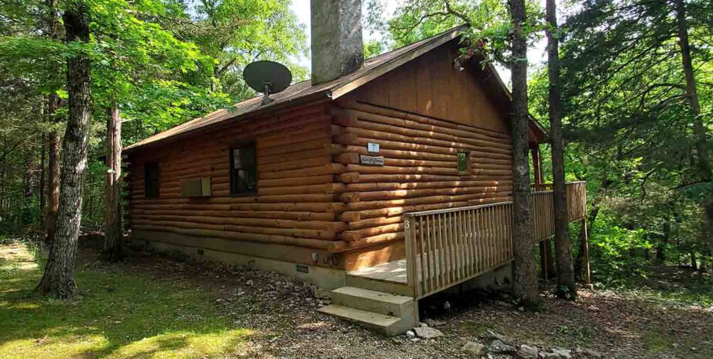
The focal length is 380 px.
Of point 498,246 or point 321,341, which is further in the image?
point 498,246

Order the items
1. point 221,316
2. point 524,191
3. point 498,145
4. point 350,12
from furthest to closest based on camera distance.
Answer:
point 498,145 → point 350,12 → point 524,191 → point 221,316

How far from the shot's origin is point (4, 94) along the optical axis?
1196 cm

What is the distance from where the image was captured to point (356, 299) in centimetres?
534

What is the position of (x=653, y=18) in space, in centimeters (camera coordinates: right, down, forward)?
(608, -330, 761)

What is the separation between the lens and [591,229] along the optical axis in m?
14.6

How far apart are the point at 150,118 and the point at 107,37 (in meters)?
1.89

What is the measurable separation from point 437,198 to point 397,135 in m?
1.81

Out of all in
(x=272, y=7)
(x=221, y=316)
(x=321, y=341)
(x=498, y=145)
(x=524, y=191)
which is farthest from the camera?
(x=272, y=7)

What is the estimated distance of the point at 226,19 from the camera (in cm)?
1377

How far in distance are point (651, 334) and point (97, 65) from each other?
1028cm

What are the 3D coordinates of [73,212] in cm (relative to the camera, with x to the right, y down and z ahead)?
(-427, 49, 576)

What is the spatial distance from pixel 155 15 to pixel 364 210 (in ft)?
18.5

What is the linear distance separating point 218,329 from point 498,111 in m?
8.97

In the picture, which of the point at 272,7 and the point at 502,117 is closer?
the point at 502,117

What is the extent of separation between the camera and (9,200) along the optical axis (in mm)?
18011

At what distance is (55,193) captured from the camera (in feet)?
37.9

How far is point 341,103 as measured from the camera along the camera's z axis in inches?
242

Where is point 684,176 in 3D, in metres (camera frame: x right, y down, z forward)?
(7.15, -0.09, 8.19)

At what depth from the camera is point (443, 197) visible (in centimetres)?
825

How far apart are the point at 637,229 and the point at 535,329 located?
13.1 meters

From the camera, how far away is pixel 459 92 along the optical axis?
8.95m

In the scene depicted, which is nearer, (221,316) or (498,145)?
(221,316)
